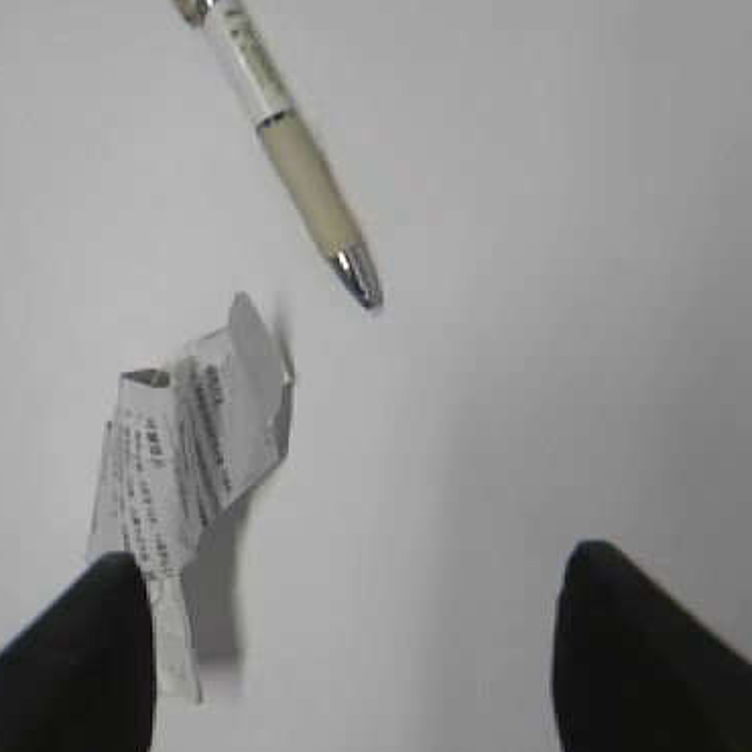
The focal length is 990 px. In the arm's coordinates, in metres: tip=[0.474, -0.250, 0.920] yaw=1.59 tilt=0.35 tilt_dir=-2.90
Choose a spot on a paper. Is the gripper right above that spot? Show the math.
Paper: pixel (192, 427)
Going straight down, the gripper lands at: (388, 465)
Error right in the image ≈ -0.045 m
Error up in the image ≈ 0.013 m
Image right, in the arm's axes = (cos(yaw), sin(yaw)) = (cos(1.59), sin(1.59)) = (-0.019, 1.000)
Image up, in the arm's axes = (-sin(yaw), cos(yaw)) = (-1.000, -0.019)
Move = error right × image right + error up × image up = -0.045 × (-0.019, 1.000) + 0.013 × (-1.000, -0.019) = (-0.012, -0.045) m
Target = tip + move = (0.474, -0.250) + (-0.012, -0.045) = (0.462, -0.295) m
Length of the move = √((-0.012)² + (-0.045)²) = 0.047 m
Lined up (within 0.02 m)? 0.047 ≥ 0.02, so no
